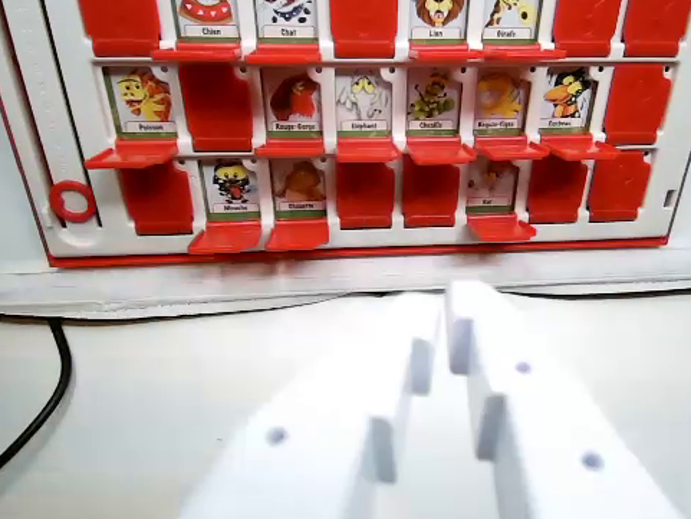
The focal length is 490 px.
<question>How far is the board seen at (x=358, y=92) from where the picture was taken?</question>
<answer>Approximately 224 mm.</answer>
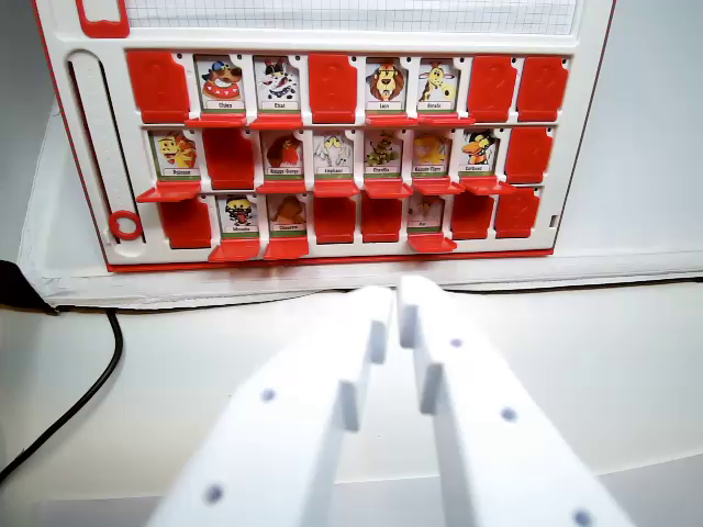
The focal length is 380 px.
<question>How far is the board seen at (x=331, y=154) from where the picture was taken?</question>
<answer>Approximately 244 mm.</answer>
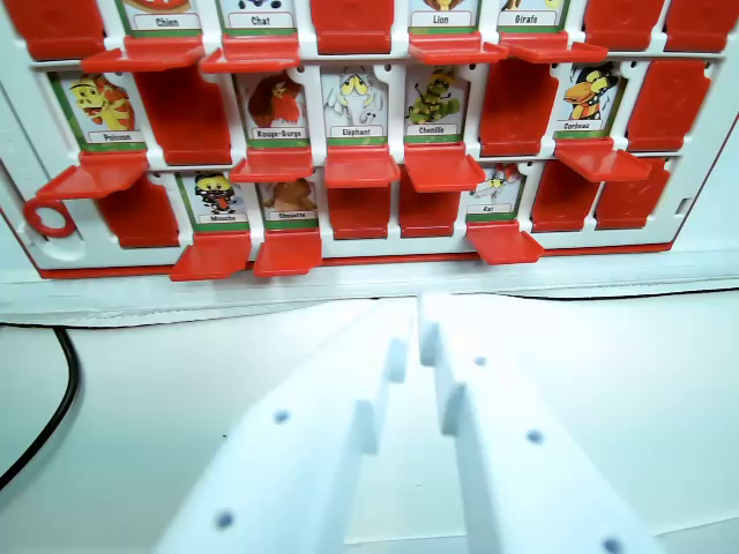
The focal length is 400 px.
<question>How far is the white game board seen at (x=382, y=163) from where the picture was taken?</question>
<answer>Approximately 155 mm.</answer>
